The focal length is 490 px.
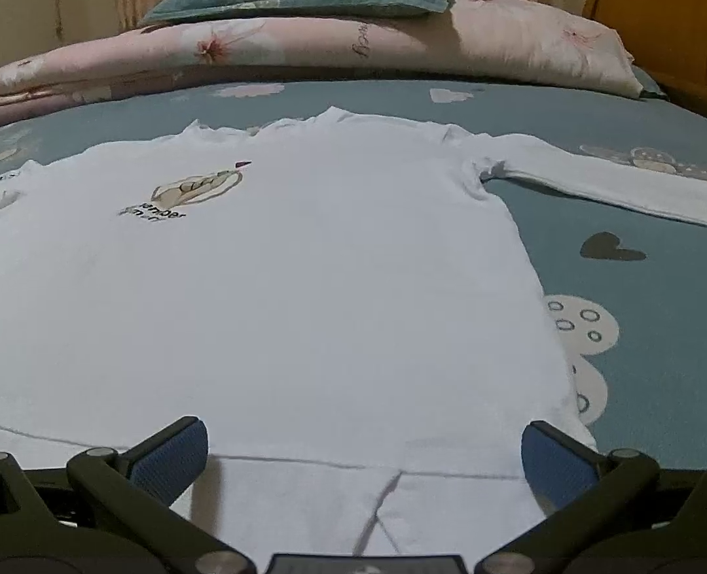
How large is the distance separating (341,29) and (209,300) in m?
0.844

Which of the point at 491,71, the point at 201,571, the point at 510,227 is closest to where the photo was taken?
the point at 201,571

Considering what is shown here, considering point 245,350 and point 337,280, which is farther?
point 337,280

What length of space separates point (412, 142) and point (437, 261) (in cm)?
23.5

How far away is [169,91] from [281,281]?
928 millimetres

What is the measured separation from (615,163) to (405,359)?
0.348 m

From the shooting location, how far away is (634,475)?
74 millimetres

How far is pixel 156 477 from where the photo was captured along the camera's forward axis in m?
0.099

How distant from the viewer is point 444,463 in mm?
142

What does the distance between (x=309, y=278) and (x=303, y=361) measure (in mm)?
62

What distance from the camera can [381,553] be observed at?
118mm

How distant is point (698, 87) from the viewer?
0.728 m

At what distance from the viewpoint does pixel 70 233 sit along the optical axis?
0.316m

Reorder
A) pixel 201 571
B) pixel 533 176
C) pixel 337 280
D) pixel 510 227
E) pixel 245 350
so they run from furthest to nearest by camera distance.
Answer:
pixel 533 176 > pixel 510 227 > pixel 337 280 > pixel 245 350 > pixel 201 571

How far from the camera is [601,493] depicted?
70 mm

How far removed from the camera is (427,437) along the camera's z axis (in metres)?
0.151

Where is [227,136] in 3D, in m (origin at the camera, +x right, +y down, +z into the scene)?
(-0.141, -0.168, 0.515)

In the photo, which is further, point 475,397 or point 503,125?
point 503,125

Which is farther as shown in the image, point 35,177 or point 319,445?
point 35,177

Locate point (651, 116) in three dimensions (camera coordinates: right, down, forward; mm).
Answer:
(488, -290, 661)

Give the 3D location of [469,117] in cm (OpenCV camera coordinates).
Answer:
(14.3, -21.4, 57.3)

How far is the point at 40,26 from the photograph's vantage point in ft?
6.356

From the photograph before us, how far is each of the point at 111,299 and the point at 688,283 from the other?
0.310 m
